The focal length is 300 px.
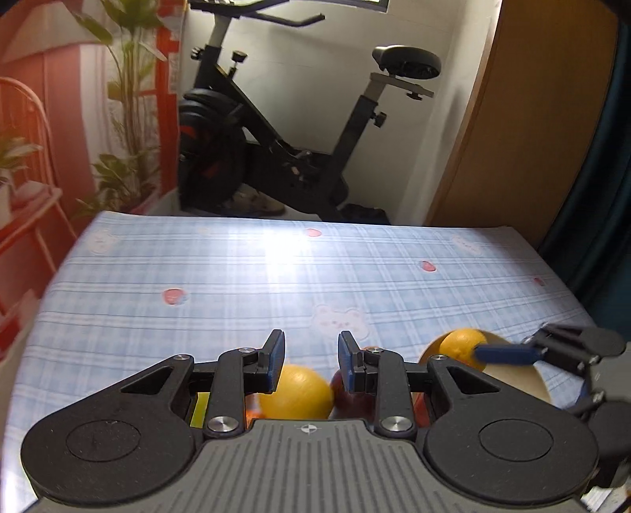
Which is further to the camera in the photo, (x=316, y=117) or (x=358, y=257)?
(x=316, y=117)

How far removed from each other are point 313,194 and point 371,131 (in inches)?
15.19

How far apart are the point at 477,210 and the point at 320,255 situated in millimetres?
448

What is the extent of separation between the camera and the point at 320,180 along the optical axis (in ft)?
3.299

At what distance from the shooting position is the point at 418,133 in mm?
1056

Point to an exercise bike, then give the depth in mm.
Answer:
(263, 128), 936 mm

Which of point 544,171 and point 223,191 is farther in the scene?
point 223,191

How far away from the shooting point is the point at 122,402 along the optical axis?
6.0cm

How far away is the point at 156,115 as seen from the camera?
0.761m

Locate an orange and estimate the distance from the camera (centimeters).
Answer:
(461,347), 24.4 centimeters

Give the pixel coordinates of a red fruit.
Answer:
(346, 394)

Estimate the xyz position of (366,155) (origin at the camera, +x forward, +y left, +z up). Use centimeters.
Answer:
(117.6, -24.6, 47.0)

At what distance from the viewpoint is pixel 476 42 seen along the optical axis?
524 millimetres

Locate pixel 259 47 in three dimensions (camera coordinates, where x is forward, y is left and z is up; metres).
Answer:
(0.977, 0.207, 0.917)

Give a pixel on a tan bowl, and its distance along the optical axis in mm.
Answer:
(517, 378), 262 mm

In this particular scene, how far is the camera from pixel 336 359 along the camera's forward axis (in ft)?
0.920

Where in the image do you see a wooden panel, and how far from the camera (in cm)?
(532, 118), 43.0 cm

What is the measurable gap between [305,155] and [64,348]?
0.732 meters

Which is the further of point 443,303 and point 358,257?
point 358,257

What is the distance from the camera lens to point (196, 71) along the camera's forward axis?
2.888 feet

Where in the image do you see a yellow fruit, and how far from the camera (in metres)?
(299, 391), 0.198 metres

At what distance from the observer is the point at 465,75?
1.936 ft

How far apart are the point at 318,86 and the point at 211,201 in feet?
2.147
